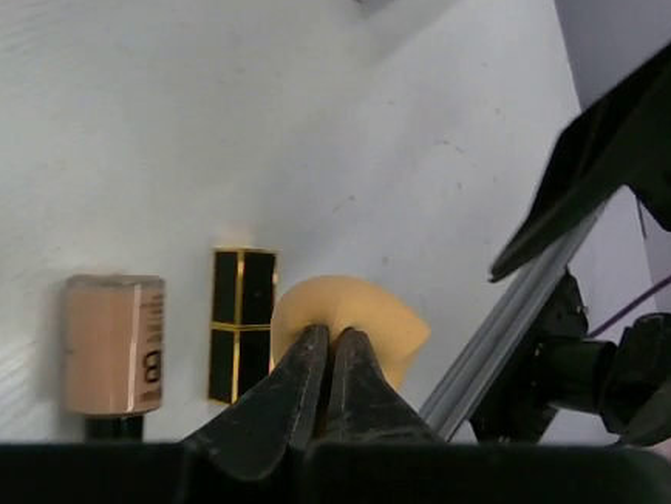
Query: Is the spot at x=330, y=359 out past 5 cm from the camera?
Result: Yep
Query: Is the spot at x=410, y=422 out past 4.8 cm from the camera?
Result: Yep
Query: Is the spot at x=25, y=347 out past 36 cm from the camera?
Result: Nope
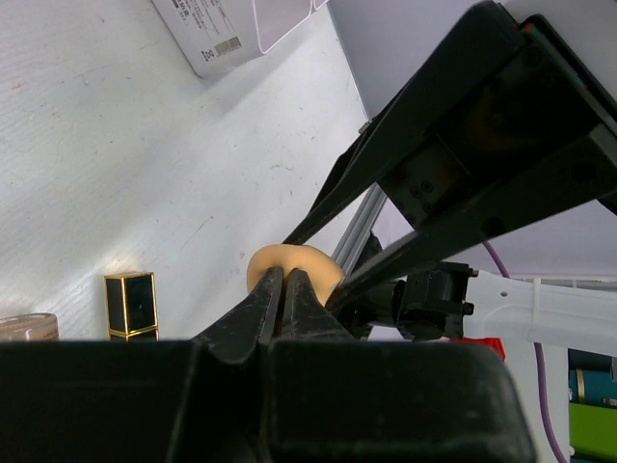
Query: Is the spot at x=174, y=49 out past 10 cm from the camera?
Result: Yep
Query: Is the spot at x=53, y=216 out past 10 cm from the camera?
Result: Yep
Query: Is the spot at x=194, y=96 out past 20 cm from the camera?
Result: Yep
